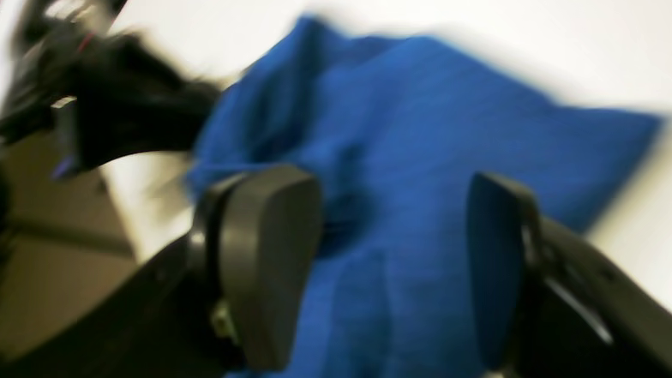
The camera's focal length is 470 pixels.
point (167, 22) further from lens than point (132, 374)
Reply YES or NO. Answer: YES
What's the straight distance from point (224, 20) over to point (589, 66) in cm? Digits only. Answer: 25.9
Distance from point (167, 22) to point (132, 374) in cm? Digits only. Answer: 39.4
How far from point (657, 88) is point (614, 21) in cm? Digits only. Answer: 3.5
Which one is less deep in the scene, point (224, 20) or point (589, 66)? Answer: point (589, 66)
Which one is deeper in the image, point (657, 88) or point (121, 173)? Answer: point (121, 173)
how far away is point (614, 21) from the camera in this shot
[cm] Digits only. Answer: 18.0
